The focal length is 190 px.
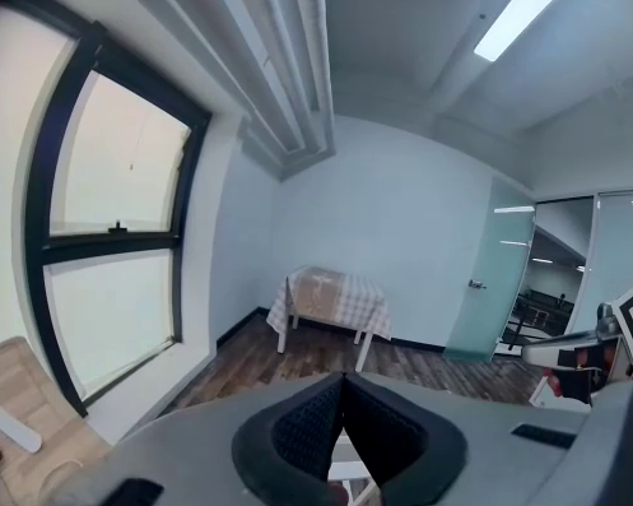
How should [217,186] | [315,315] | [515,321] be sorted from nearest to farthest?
[217,186] < [315,315] < [515,321]

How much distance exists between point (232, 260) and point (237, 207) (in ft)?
1.375

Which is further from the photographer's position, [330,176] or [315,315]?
[330,176]

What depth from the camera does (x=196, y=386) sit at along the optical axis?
999 mm

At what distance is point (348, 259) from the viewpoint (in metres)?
2.050

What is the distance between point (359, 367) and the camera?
1.461 metres

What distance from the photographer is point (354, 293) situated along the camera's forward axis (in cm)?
139.8

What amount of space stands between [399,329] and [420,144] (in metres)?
2.159

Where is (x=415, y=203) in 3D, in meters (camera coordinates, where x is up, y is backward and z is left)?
(0.567, -1.919, -1.060)

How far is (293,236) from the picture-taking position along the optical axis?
2122mm

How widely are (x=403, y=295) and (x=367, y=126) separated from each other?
1.938 m

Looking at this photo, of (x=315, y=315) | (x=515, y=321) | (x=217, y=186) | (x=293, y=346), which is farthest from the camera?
(x=515, y=321)

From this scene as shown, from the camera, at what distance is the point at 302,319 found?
215.4 centimetres

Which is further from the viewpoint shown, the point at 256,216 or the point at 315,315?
the point at 256,216

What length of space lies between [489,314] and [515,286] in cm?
54.3

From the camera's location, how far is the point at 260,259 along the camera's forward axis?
6.744 feet

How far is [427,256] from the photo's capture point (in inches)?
76.03

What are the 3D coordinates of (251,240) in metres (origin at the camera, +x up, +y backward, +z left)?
(0.123, -1.771, 0.598)

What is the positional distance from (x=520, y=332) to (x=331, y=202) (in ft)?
12.146

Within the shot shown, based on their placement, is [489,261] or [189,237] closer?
[189,237]

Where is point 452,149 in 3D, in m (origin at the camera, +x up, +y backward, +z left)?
(1.266, -1.819, -1.529)

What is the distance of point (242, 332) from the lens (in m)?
1.785

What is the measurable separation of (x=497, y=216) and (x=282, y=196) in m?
2.560
